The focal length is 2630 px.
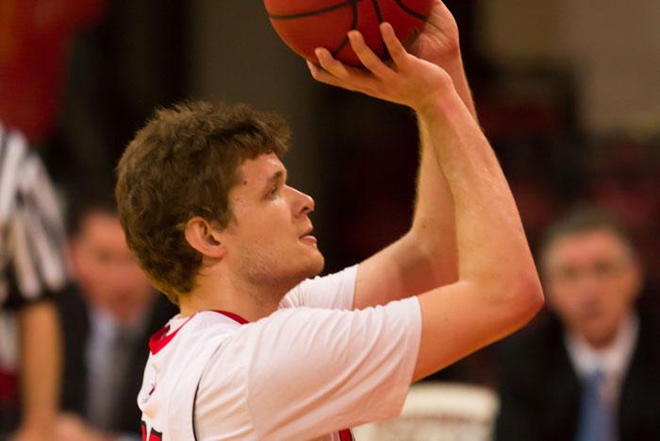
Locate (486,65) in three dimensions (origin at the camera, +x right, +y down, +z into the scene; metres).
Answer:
(1.21, -1.20, 20.48)

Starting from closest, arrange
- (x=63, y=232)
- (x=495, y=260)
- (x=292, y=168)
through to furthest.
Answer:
(x=495, y=260) < (x=63, y=232) < (x=292, y=168)

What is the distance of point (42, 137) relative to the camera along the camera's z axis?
698 inches

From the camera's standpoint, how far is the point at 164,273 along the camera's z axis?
20.5ft

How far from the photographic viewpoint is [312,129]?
1994cm

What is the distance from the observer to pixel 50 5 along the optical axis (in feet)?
58.3

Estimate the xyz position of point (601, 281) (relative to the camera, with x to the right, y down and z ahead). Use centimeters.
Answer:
(126, 28, 1220)

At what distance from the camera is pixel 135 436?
13.0 m

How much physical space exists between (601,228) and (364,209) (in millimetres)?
7277

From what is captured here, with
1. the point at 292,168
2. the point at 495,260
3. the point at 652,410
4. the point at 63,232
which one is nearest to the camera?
the point at 495,260

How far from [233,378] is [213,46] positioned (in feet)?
46.8

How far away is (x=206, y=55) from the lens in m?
19.9

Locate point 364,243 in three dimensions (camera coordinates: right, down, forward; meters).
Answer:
(0.25, 0.17, 19.20)

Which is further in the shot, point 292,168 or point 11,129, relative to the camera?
point 292,168

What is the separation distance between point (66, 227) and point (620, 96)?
6.19 m

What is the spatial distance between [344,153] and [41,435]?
27.3 feet

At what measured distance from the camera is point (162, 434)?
596 centimetres

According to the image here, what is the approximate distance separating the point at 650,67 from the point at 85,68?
15.2 ft

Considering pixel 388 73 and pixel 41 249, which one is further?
pixel 41 249

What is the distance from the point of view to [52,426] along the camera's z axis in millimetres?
12211

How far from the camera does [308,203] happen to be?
243 inches

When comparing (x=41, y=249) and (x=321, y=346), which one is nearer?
(x=321, y=346)

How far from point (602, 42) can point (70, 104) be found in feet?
15.2
